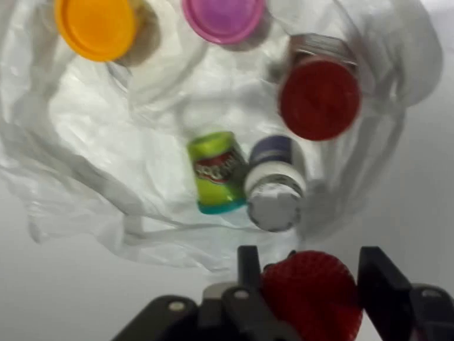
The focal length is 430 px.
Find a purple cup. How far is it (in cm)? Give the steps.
Position in the image: (223, 19)
Opposite edges: (188, 22), (259, 22)
Size in pixels = 259 - 188 = 71 px
Physical size ≈ 4.4 cm
Depth = focal length × physical size / size in pixels = 430 × 4.4 / 71 = 26.6 cm
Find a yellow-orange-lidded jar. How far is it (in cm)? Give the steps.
Position in the image: (98, 22)
Opposite edges: (59, 30), (137, 30)
Size in pixels = 137 - 59 = 78 px
Physical size ≈ 5.1 cm
Depth = focal length × physical size / size in pixels = 430 × 5.1 / 78 = 28.1 cm
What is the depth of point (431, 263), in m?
0.41
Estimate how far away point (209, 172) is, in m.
0.34
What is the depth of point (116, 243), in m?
0.35
